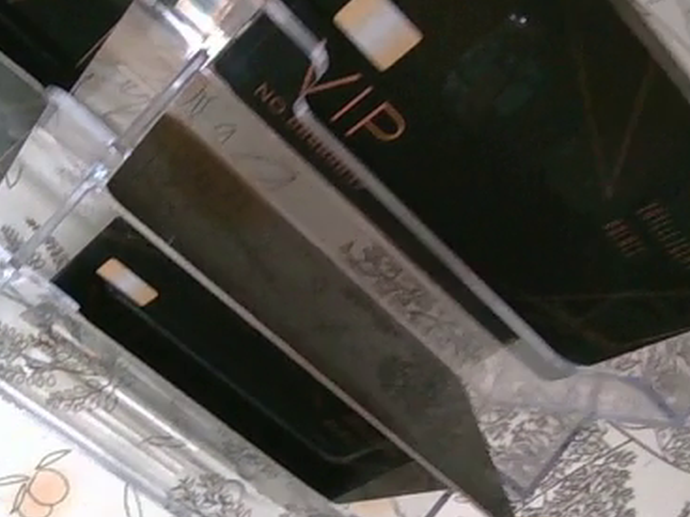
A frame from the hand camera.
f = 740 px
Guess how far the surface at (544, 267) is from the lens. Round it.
12 cm, roughly.
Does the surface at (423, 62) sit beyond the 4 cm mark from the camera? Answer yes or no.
yes
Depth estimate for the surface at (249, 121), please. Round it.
12 cm.
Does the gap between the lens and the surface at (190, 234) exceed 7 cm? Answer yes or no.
yes
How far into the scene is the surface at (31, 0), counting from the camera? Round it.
Its depth is about 11 cm.
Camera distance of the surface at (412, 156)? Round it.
It's about 12 cm away.
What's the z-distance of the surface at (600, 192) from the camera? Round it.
Close to 11 cm.
